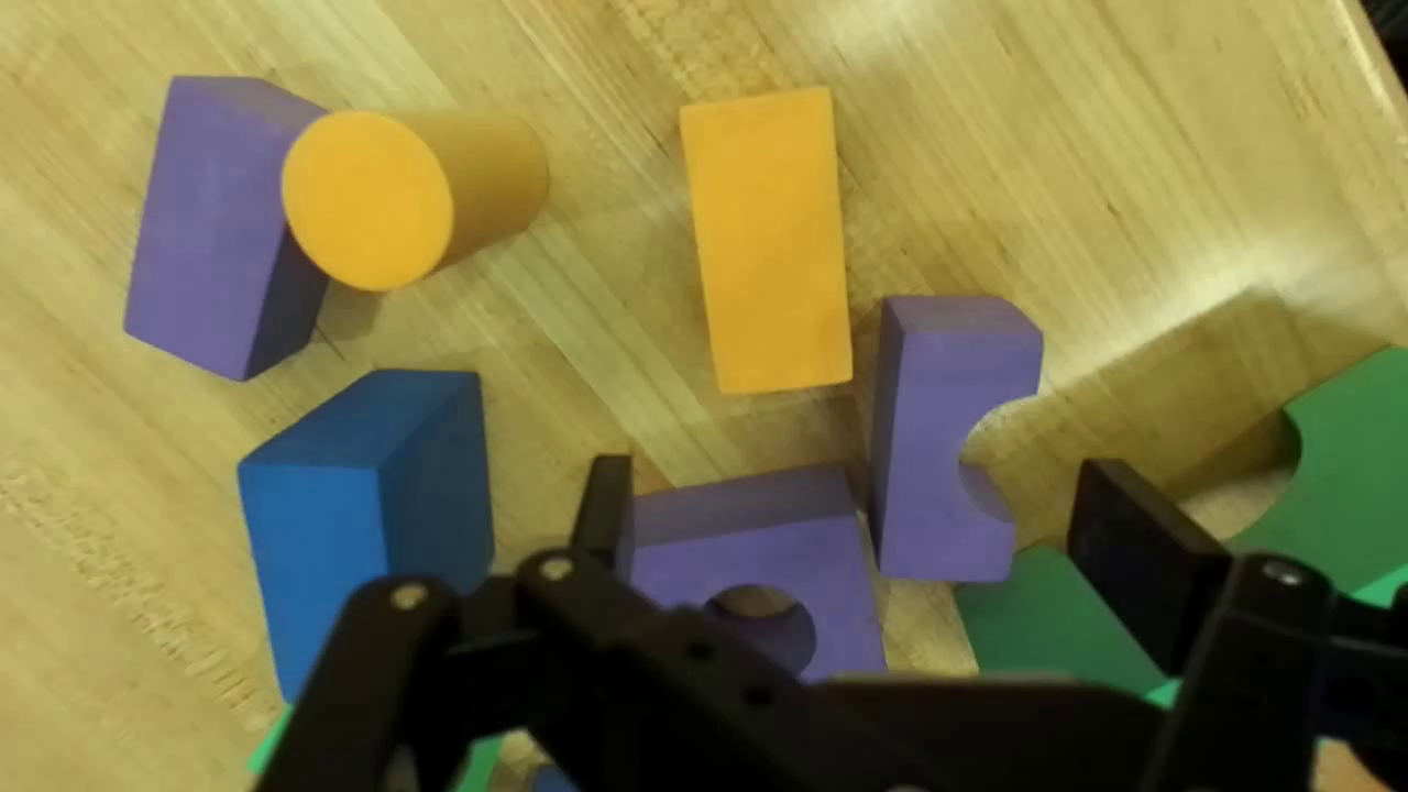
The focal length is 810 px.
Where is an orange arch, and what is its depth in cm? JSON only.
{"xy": [771, 242], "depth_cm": 20.7}
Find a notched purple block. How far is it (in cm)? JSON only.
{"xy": [928, 441], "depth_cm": 22.3}
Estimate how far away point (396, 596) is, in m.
0.103
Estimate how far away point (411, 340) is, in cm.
26.7
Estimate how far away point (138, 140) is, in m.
0.252
